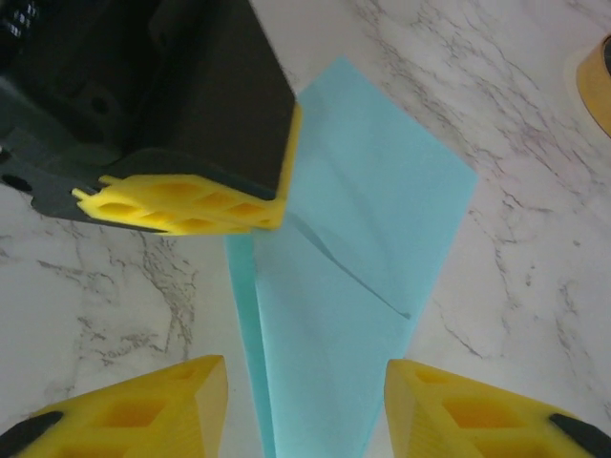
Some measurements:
- the surface at (469, 286) z-depth: 16.9 cm.
- the surface at (479, 346) z-depth: 15.5 cm.
- the surface at (408, 165) z-depth: 19.9 cm.
- the surface at (579, 82) z-depth: 27.0 cm.
- the surface at (556, 218) z-depth: 20.1 cm.
- the surface at (130, 127) z-depth: 6.7 cm.
- the surface at (442, 182) distance from lens: 19.8 cm.
- 3D dist the surface at (408, 165) to the surface at (556, 218): 8.6 cm.
